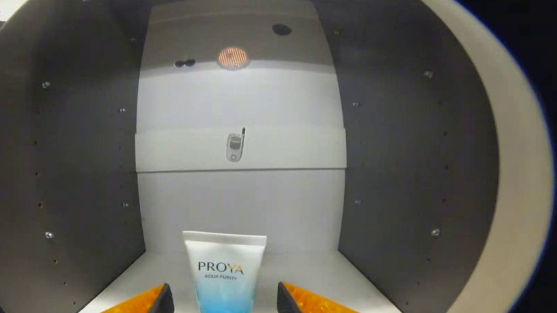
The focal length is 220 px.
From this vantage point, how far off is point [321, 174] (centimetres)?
about 34.8 cm
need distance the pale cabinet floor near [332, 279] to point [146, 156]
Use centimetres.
about 34.6 cm
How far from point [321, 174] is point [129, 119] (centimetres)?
about 31.4 cm
